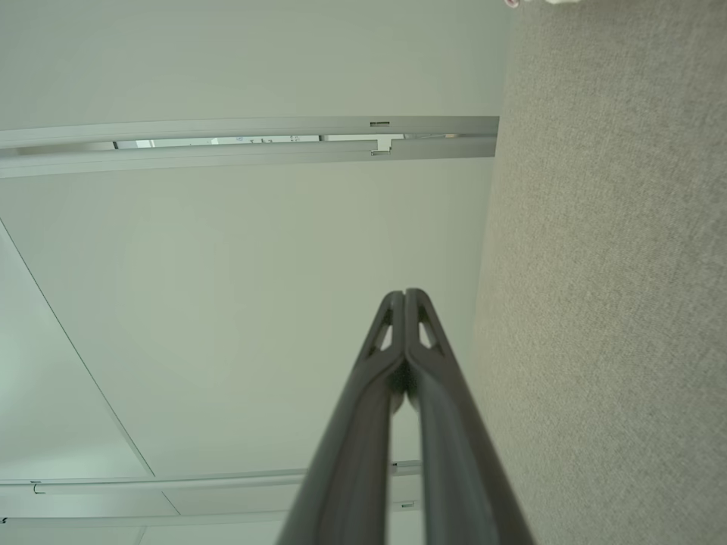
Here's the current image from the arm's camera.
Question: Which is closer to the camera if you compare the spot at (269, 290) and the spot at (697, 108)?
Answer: The spot at (697, 108) is nearer.

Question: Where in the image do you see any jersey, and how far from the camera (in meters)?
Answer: No jersey in view, so I can't say.

